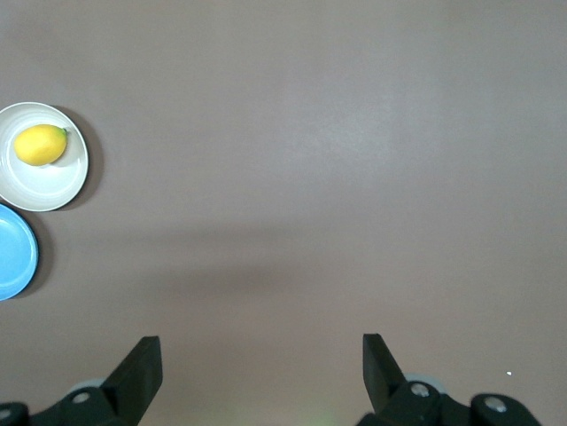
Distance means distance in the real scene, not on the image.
<question>dist point column 342, row 265 to point column 424, row 58?</question>
<answer>40.0 centimetres</answer>
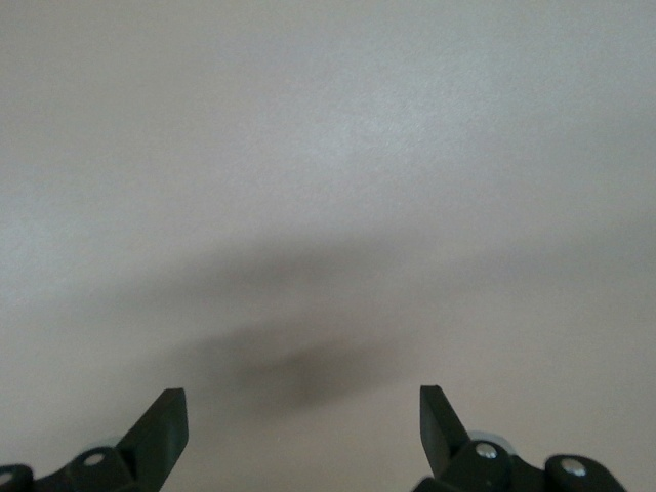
<question>dist point column 518, row 138 to point column 358, row 366?</question>
<answer>19.0 centimetres</answer>
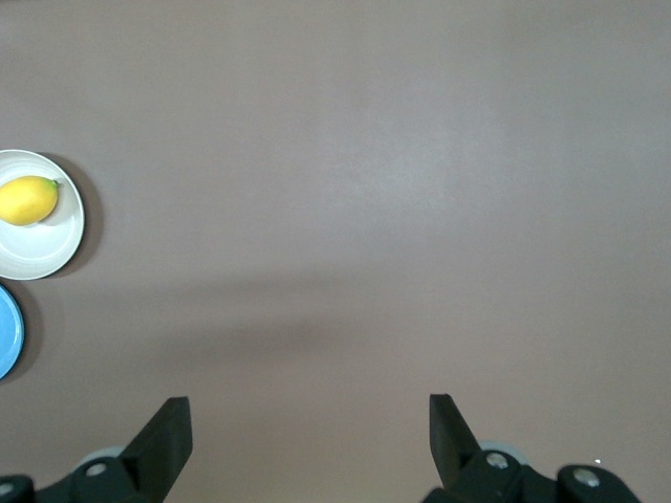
<question>dist point column 451, row 60 to point column 120, row 136?</question>
<answer>51.6 centimetres</answer>
